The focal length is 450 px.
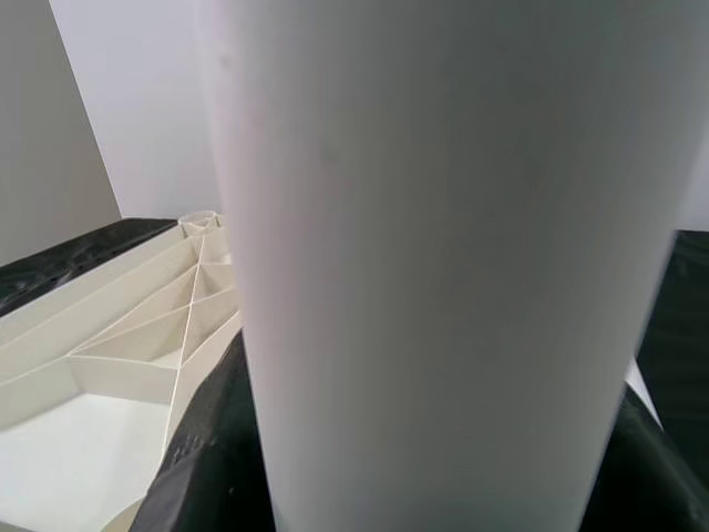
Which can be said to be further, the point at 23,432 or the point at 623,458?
the point at 23,432

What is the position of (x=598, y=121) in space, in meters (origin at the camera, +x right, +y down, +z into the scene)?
(0.022, -0.013, 0.041)

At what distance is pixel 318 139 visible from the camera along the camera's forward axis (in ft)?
0.14

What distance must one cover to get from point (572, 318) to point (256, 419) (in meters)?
0.04

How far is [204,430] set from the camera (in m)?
0.06

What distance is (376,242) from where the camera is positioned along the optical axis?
0.147ft

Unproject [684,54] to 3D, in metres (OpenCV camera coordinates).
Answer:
(0.030, -0.019, 0.041)

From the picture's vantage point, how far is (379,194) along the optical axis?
4.3 centimetres

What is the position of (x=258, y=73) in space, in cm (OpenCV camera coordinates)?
(-0.9, -1.8, 4.2)

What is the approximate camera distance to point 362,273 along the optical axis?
0.05 meters

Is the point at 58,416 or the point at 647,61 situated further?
the point at 58,416

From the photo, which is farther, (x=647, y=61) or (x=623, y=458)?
(x=623, y=458)

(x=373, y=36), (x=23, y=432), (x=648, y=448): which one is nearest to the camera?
(x=373, y=36)

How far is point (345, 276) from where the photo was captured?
4.7 centimetres

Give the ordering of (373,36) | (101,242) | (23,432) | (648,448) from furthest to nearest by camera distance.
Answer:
(101,242)
(23,432)
(648,448)
(373,36)

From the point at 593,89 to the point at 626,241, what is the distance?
0.054 feet

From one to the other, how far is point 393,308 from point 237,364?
3.2 cm

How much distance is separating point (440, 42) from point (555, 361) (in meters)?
0.04

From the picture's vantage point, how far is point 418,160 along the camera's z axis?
1.63 inches

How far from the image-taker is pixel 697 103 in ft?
0.14

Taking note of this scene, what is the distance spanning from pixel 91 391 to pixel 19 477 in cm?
6.4

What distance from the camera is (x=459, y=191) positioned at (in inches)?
1.66
